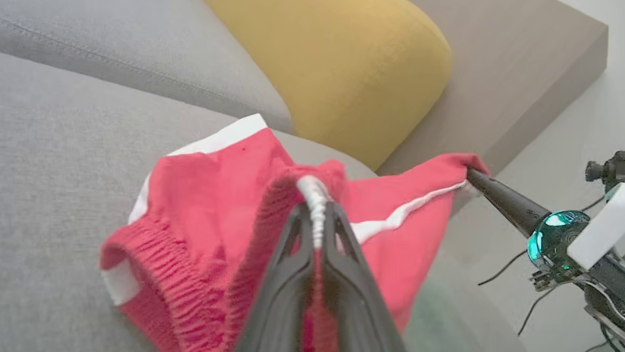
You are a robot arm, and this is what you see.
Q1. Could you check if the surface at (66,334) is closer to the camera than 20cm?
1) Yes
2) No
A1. 1)

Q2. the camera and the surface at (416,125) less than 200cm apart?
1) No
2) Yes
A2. 2)

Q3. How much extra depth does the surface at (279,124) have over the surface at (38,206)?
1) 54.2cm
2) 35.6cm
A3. 1)

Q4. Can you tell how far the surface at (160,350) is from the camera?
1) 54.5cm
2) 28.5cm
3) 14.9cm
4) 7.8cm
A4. 3)

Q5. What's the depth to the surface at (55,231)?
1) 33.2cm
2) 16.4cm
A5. 2)

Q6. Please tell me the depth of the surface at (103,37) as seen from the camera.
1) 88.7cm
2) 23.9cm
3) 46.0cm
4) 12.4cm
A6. 3)

